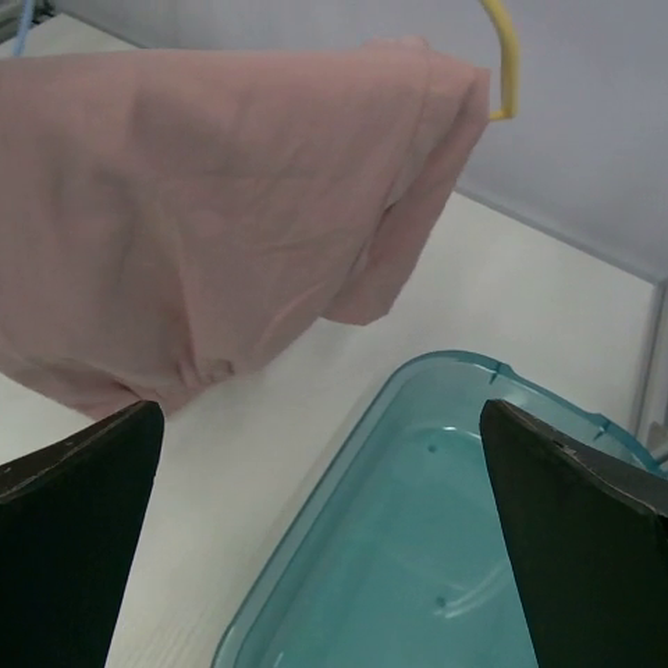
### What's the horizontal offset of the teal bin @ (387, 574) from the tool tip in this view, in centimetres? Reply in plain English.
4.8 centimetres right or so.

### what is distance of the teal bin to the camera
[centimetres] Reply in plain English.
Maybe 45.0 centimetres.

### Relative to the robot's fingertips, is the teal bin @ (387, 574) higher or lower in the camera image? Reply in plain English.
In the camera image, the teal bin @ (387, 574) appears lower than the robot's fingertips.

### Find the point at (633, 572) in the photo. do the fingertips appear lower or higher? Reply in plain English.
In the photo, the fingertips appear higher than the point at (633, 572).

